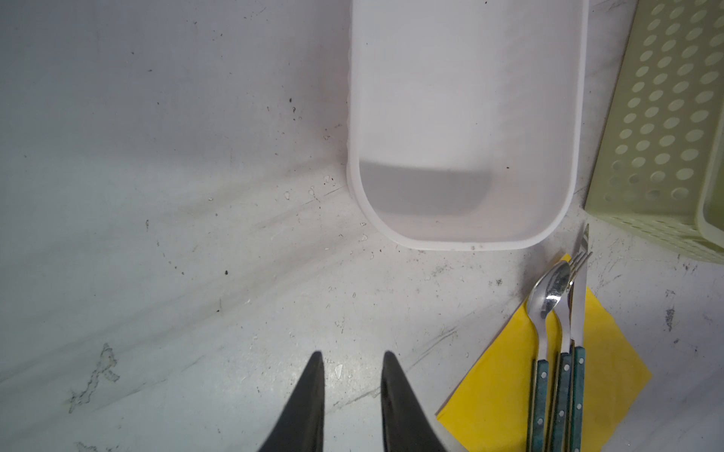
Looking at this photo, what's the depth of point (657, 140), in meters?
0.221
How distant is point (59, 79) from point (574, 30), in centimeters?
34.5
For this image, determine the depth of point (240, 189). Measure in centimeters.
19.0
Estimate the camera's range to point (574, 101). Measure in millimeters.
176
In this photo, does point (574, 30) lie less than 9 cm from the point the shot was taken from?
No
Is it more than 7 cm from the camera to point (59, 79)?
Yes
